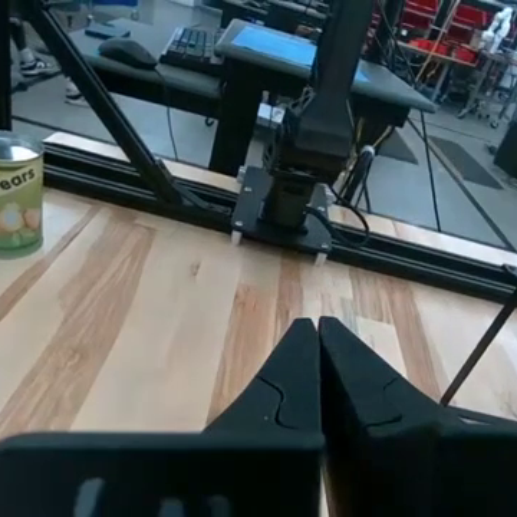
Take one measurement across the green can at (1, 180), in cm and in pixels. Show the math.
Physical size ≈ 11.7 cm
Edge pixels: (1, 131), (1, 257)
Apparent size = 257 - 131 = 126 px
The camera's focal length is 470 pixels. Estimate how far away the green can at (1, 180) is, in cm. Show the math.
Distance = focal length · physical size / apparent size = 470 · 11.7 / 126 = 43.6 cm
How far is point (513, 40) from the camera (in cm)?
432.5
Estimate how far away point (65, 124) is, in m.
2.742
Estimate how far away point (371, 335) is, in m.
0.483
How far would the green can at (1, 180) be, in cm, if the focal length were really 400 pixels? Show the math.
Distance = focal length · physical size / apparent size = 400 · 11.7 / 126 = 37.1 cm
